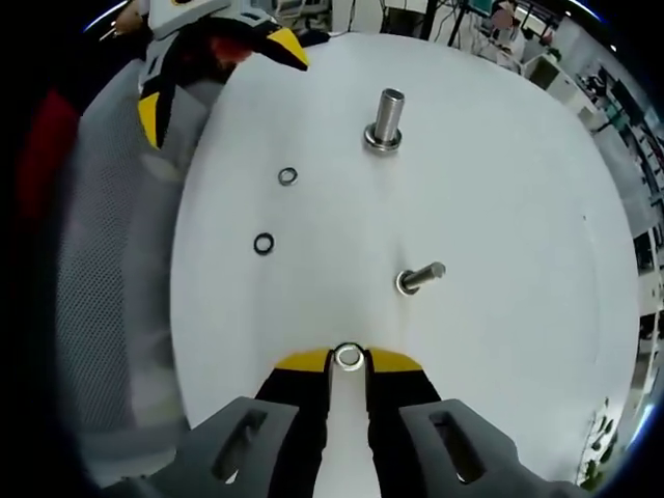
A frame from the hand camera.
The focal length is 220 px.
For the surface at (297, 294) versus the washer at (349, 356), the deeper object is the surface at (297, 294).
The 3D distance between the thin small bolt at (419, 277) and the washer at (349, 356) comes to 0.065 m.
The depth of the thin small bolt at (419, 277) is 0.130 m.
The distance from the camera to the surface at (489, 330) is 0.154 m.
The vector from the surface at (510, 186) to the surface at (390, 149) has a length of 0.152 m.
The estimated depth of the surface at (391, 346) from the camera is 0.153 m.
